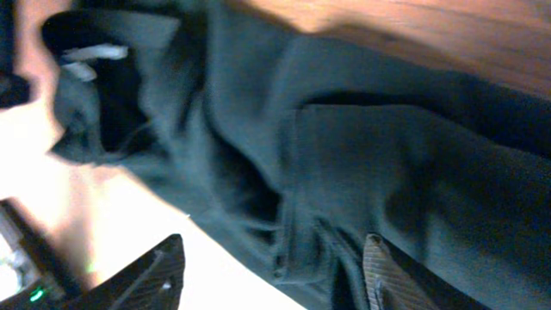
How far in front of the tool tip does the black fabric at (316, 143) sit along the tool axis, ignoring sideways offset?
3.6 centimeters.

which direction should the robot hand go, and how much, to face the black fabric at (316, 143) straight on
1.8 centimeters right, then 2.7 centimeters up.

